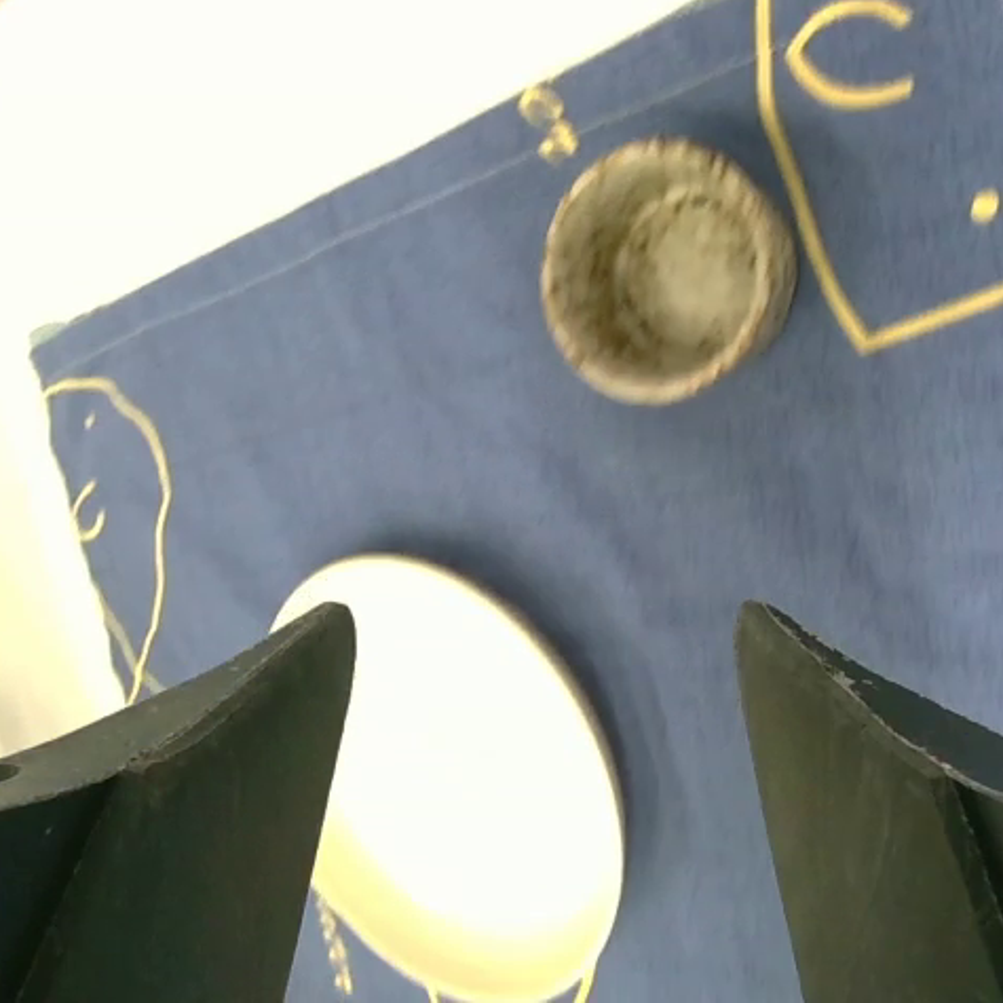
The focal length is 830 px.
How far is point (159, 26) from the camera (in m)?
0.38
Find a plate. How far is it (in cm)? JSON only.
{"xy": [467, 816], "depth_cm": 36.9}
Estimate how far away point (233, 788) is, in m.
0.09
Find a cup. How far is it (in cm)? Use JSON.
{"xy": [670, 271], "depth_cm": 26.9}
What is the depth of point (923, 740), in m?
0.09
